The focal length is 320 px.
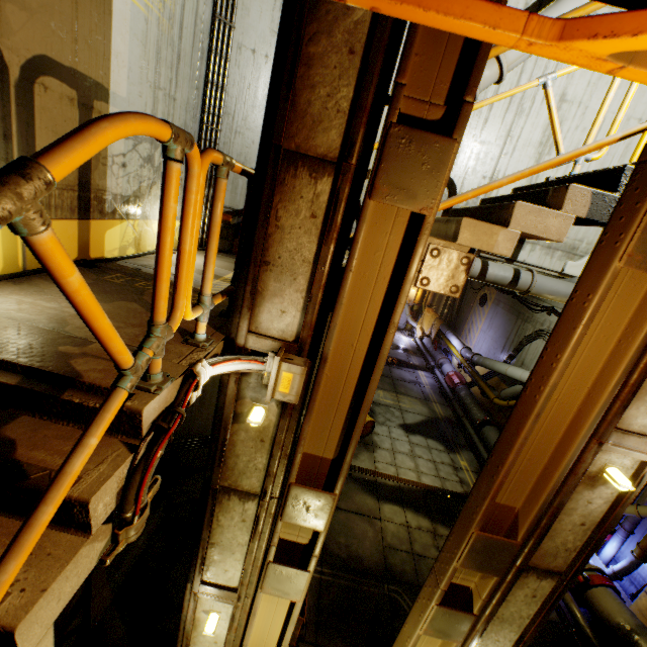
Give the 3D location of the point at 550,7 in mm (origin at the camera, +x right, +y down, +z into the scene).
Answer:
(3787, -5272, 5398)

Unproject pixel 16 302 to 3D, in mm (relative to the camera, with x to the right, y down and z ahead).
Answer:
(-2258, -153, 2381)

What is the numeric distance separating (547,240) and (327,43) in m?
2.55

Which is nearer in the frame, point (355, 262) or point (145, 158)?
point (355, 262)

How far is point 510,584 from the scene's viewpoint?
10.4ft

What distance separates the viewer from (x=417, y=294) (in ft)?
84.8

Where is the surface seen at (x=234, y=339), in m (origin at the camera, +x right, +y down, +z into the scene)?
(-0.74, 0.13, 2.68)

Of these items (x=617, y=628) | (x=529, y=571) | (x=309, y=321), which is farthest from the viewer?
(x=617, y=628)

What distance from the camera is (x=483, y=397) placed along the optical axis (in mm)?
16344

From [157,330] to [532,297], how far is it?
16.5m

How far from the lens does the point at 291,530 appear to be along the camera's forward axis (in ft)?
11.1

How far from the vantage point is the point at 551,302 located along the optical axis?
43.4ft

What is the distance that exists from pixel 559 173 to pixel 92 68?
8511 mm

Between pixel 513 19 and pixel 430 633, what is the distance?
505cm

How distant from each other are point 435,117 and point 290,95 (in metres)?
0.97

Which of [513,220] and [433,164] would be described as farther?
[513,220]

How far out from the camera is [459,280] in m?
3.10

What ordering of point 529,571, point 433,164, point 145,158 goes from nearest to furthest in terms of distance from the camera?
point 433,164 → point 529,571 → point 145,158

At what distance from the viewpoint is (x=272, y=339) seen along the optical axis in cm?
258

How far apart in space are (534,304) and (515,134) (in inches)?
369

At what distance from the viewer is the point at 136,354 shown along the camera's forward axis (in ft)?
5.43

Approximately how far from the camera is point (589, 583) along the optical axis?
755 centimetres
